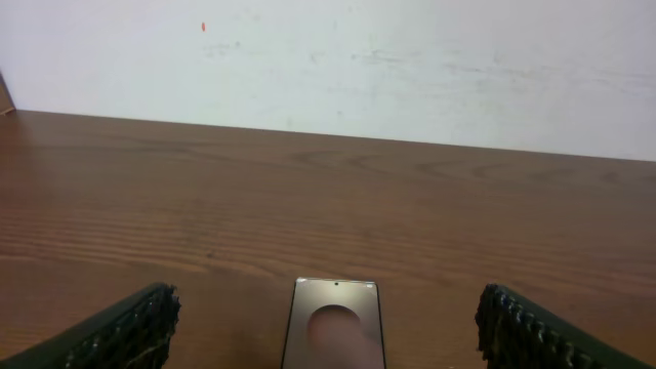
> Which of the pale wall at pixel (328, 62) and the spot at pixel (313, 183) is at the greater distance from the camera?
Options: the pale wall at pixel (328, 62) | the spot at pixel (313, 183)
the pale wall at pixel (328, 62)
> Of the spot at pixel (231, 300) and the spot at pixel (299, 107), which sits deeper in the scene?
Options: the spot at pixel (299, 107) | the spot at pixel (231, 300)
the spot at pixel (299, 107)
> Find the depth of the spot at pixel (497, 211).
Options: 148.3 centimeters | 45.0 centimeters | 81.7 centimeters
45.0 centimeters
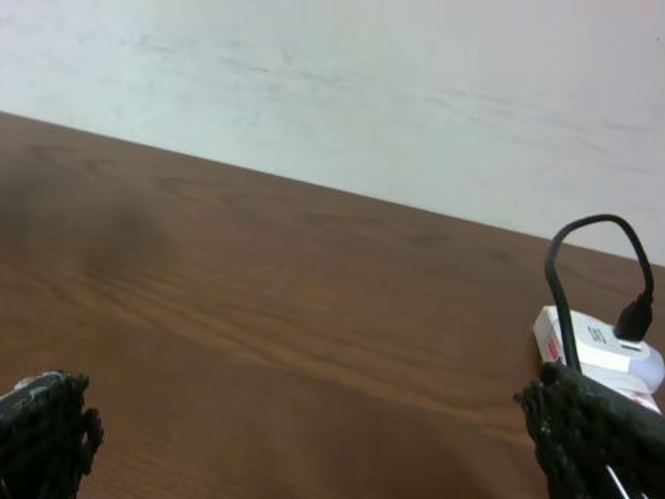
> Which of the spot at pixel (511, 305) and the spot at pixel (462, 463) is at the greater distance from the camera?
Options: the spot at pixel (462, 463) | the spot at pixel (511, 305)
the spot at pixel (511, 305)
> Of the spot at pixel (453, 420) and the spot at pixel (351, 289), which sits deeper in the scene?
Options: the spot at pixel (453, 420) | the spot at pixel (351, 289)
the spot at pixel (351, 289)
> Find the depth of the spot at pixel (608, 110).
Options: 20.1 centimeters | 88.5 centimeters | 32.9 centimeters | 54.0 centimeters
54.0 centimeters
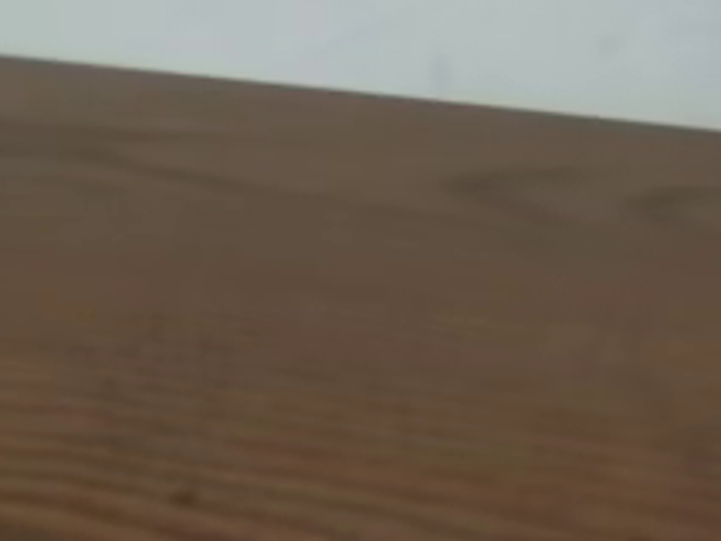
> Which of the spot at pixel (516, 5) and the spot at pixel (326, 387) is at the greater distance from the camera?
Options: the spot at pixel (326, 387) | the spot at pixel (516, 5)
the spot at pixel (516, 5)
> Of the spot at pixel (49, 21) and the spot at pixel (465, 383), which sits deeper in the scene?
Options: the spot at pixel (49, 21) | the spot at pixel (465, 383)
the spot at pixel (49, 21)
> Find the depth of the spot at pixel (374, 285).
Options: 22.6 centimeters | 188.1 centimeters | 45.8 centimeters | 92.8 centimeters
45.8 centimeters
